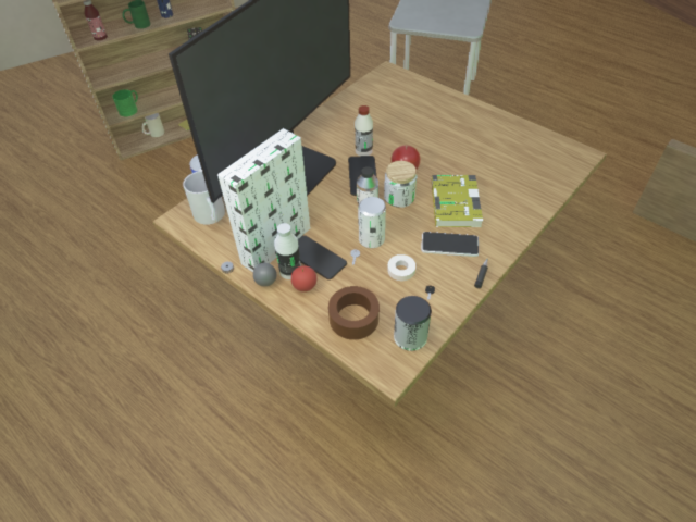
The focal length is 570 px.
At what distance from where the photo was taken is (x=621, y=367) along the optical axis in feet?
6.59

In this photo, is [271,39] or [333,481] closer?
[271,39]

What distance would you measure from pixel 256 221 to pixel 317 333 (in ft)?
0.94

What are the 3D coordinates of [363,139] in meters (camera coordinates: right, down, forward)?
(0.045, -0.344, 1.607)

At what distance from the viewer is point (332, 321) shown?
1242 millimetres

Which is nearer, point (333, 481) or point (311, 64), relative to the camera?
point (311, 64)

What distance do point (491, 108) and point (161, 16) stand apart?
5.209 ft

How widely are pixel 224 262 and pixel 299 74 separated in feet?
1.67

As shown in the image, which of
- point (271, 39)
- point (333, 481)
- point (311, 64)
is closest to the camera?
point (271, 39)

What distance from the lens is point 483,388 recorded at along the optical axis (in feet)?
6.45

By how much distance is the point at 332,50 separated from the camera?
1.51 m

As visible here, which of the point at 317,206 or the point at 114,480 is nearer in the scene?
the point at 317,206

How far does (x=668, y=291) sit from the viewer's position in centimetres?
221.3

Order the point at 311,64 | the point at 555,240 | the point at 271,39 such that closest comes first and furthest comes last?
the point at 271,39
the point at 311,64
the point at 555,240

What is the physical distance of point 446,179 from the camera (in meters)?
1.54

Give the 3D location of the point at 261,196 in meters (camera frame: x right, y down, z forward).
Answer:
(-0.189, -0.142, 1.240)

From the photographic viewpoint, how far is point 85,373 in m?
2.04

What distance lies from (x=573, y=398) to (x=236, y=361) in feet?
3.89

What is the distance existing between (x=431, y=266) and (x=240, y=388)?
3.092 feet

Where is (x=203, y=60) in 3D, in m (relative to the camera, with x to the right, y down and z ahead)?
(-0.284, -0.396, 1.118)

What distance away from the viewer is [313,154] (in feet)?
5.41

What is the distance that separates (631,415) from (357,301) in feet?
3.85

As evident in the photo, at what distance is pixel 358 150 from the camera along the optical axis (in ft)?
5.40
